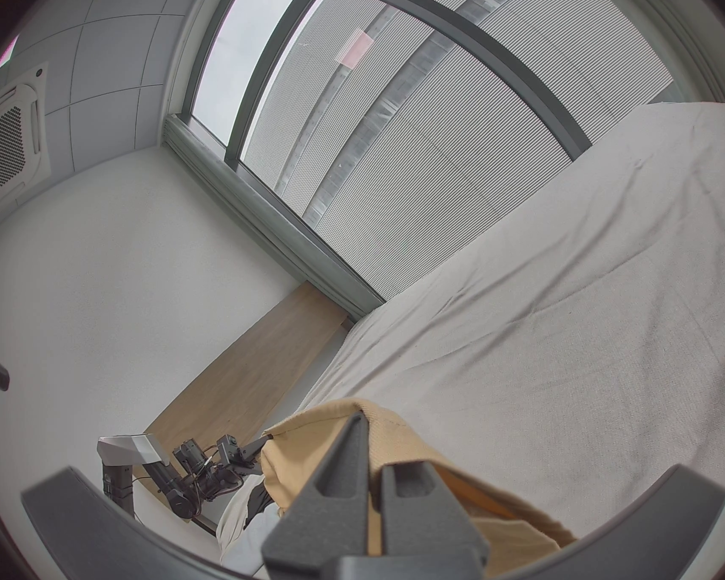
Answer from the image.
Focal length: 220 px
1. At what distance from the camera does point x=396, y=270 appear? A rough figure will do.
1329 mm
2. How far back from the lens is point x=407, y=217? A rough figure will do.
1153 mm
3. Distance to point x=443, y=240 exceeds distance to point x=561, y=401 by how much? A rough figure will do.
937 mm
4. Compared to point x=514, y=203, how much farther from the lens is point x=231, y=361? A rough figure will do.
143 mm
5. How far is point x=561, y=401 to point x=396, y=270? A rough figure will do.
1180 mm
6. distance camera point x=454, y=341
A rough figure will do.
458 mm
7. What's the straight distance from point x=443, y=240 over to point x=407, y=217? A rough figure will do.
230 mm
